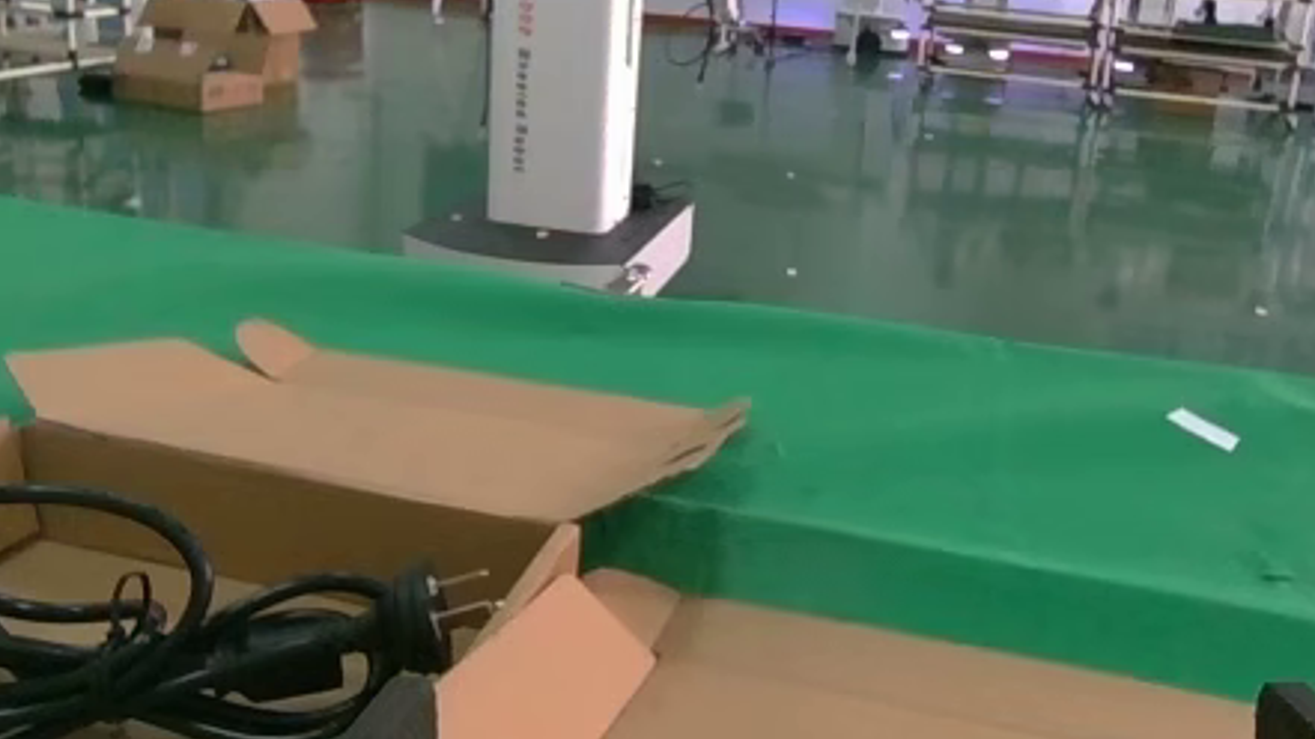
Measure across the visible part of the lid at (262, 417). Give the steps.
Actual size ~ 29.8 cm
Endpoints: (21, 387), (678, 471)
Size in pixels = sqrt((678 - 21)**2 + (471 - 387)**2) = 662 px
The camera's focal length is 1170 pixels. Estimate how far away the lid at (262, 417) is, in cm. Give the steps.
Distance = focal length * actual size / size in pixels = 1170 * 29.8 / 662 = 52.7 cm
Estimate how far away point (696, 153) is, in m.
4.448
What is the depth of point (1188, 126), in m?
5.506
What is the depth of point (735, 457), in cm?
60.3
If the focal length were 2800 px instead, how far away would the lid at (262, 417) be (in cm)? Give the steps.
Distance = focal length * actual size / size in pixels = 2800 * 29.8 / 662 = 126.0 cm
